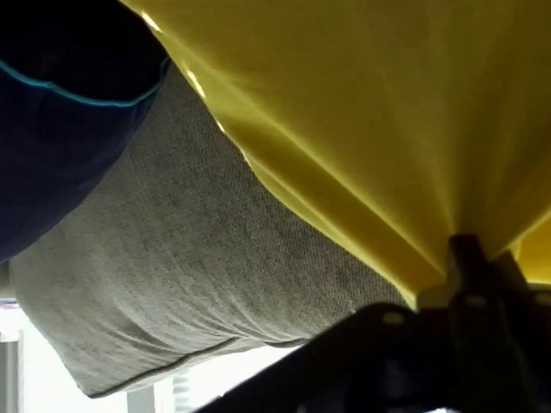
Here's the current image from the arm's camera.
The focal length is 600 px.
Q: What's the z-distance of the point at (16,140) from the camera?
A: approximately 40.7cm
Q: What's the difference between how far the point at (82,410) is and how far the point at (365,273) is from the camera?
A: approximately 133.5cm
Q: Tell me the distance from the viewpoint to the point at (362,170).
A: approximately 16.9cm
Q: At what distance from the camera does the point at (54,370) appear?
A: approximately 189.2cm
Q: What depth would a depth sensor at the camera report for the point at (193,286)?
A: approximately 55.6cm
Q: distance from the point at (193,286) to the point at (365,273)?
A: approximately 17.7cm
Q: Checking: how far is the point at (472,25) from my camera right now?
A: approximately 14.9cm
